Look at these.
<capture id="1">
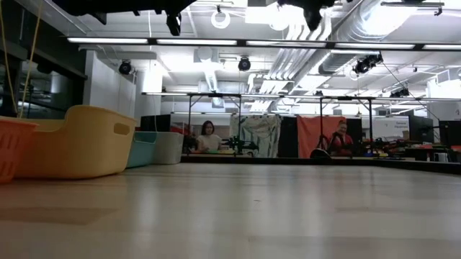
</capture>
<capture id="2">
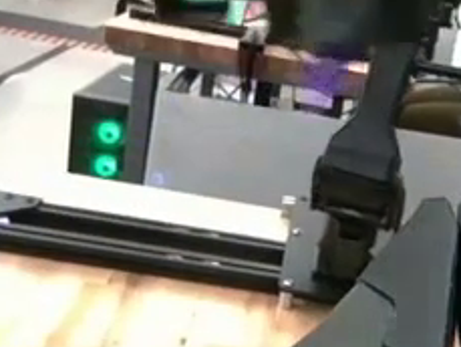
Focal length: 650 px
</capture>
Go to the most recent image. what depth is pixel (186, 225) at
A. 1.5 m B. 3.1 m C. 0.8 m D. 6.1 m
C
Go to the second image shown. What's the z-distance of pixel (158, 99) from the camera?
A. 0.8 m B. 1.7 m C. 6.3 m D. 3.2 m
B
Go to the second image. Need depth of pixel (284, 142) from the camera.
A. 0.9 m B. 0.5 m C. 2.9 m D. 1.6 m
D
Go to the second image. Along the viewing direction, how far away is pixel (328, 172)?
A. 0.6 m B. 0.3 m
A
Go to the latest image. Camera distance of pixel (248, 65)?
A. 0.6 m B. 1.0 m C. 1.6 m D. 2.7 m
C
